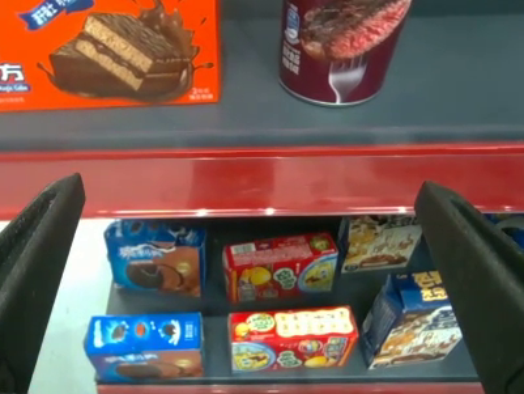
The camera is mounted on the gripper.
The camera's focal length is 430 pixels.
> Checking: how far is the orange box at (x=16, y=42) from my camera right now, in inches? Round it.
9 in
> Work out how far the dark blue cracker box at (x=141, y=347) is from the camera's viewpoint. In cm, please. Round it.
48 cm
